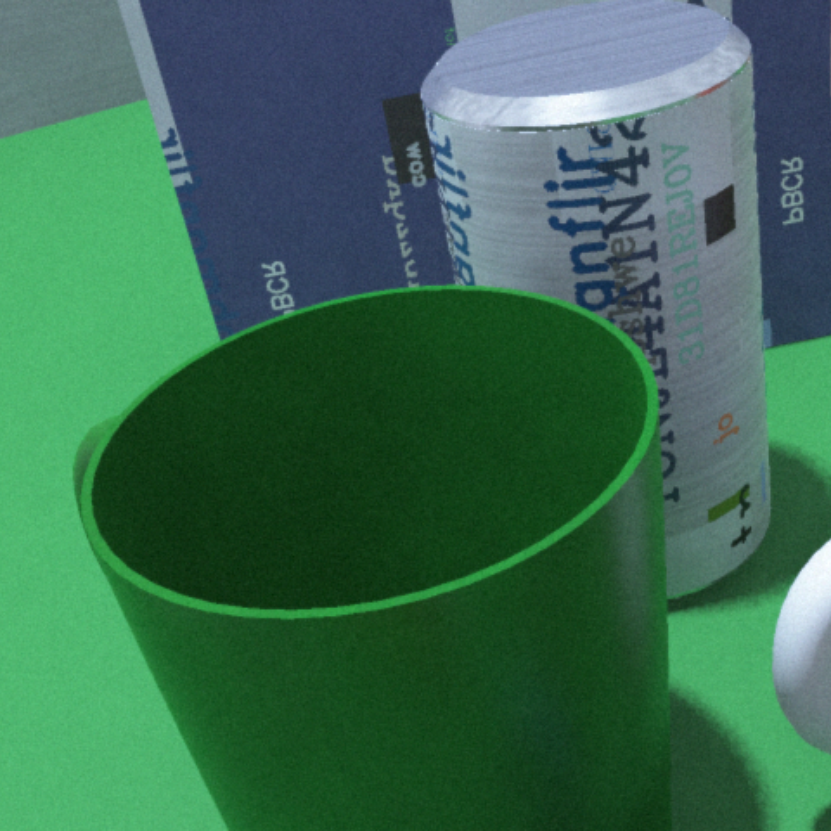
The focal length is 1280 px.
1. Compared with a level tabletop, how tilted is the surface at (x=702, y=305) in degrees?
90
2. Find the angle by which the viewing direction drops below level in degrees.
32
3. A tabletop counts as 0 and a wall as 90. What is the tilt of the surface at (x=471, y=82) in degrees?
1
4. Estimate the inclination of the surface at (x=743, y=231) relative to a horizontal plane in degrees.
90
